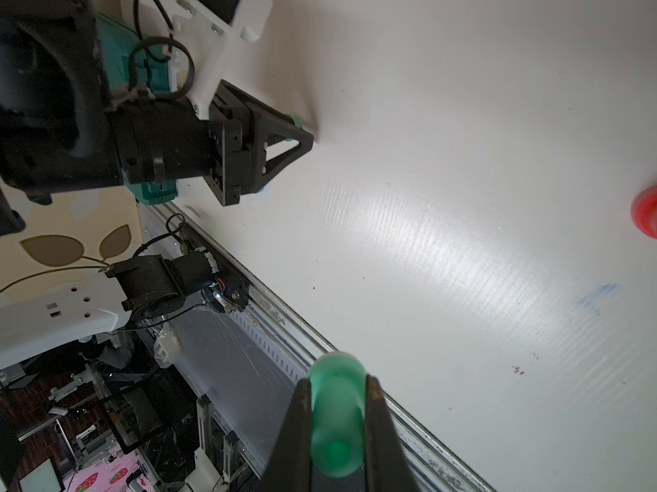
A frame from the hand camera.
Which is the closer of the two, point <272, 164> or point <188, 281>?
point <272, 164>
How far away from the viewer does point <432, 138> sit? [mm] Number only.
204
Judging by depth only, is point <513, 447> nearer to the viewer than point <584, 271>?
No.
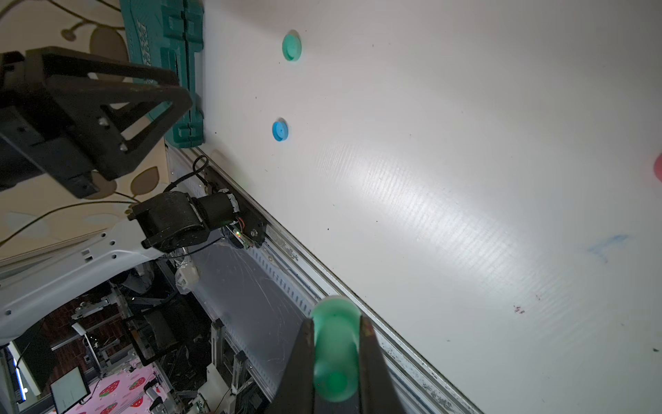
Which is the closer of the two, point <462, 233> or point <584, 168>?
point <584, 168>
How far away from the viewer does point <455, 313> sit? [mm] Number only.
250
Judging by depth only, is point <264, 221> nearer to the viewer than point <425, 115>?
No.
